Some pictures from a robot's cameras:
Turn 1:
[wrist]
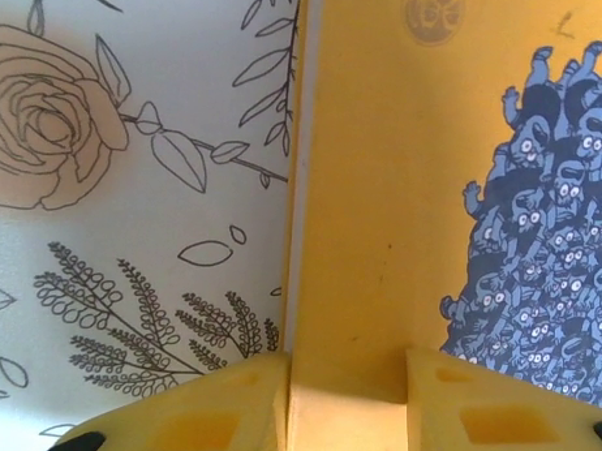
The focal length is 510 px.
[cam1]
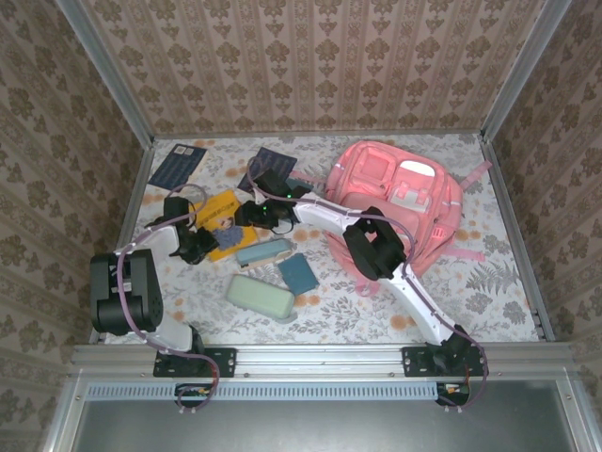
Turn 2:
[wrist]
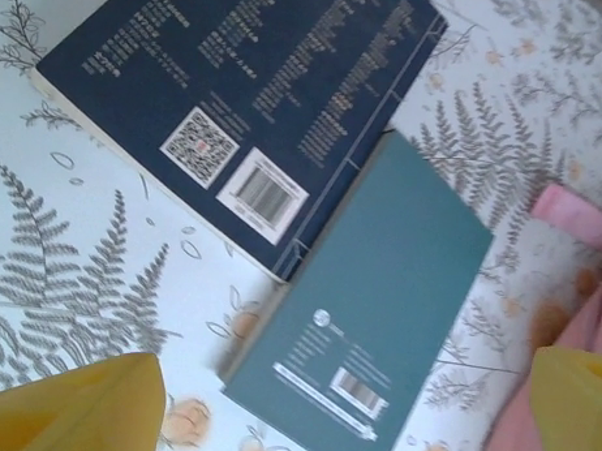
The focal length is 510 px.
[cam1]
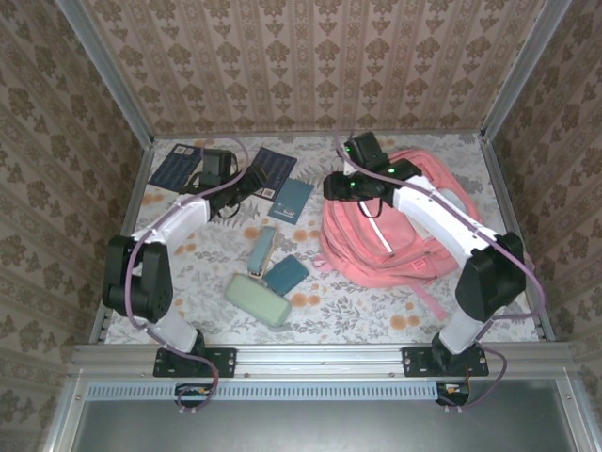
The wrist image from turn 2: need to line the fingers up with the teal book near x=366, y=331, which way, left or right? Right
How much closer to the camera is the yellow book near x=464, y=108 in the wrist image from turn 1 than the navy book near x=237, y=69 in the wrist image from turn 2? 14 centimetres
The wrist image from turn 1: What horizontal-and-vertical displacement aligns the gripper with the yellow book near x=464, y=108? 2 centimetres to the right; 5 centimetres up
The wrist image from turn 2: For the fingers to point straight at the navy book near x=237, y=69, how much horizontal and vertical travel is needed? 5 centimetres to the left; 2 centimetres up
